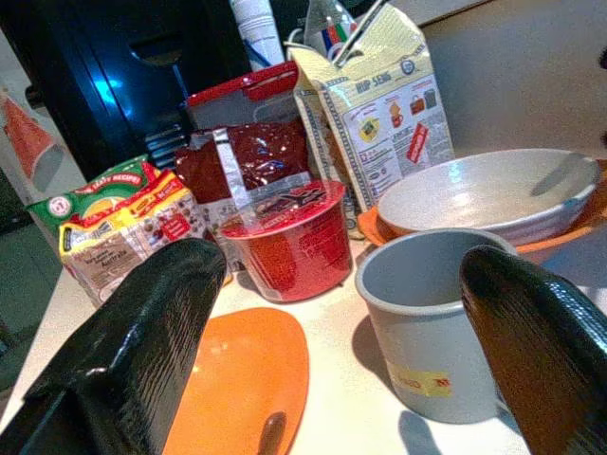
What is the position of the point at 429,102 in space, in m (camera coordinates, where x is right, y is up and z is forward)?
(0.132, 0.134, 0.414)

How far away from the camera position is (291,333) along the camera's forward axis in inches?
11.93

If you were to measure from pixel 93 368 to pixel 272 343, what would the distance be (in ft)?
0.839

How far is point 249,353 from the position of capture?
303 mm

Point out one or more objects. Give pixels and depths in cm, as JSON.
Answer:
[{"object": "big orange plate", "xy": [242, 389], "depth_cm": 27.2}, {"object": "grey mug", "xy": [427, 332], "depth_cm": 17.4}]

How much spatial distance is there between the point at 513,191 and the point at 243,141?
0.905ft

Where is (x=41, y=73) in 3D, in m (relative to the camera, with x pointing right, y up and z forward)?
(-0.322, 0.185, 0.458)

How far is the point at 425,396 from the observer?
0.198 meters

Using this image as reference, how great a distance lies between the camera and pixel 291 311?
14.08 inches

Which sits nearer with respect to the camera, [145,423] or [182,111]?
[145,423]

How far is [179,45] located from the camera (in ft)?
1.686

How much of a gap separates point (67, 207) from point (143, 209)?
110 mm

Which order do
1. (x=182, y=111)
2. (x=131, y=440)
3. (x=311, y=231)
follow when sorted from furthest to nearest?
(x=182, y=111), (x=311, y=231), (x=131, y=440)

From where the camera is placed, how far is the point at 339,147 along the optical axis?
1.281 feet

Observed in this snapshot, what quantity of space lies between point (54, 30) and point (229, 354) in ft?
1.441

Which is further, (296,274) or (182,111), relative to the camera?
(182,111)

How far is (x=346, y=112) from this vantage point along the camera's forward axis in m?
0.373

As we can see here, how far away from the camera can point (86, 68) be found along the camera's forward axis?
1.557 ft
